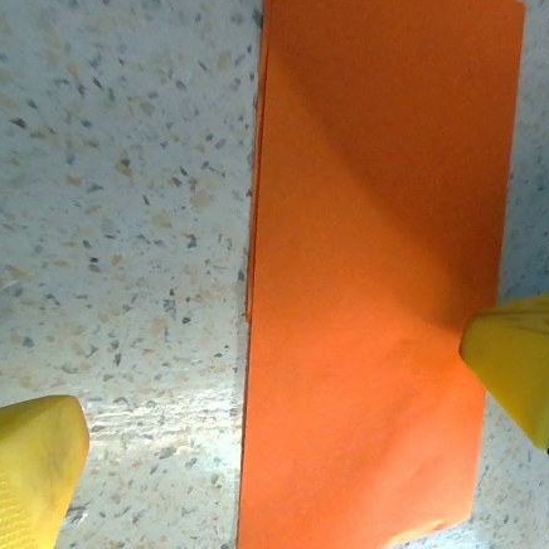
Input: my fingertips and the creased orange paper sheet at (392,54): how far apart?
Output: 11.2 cm away.
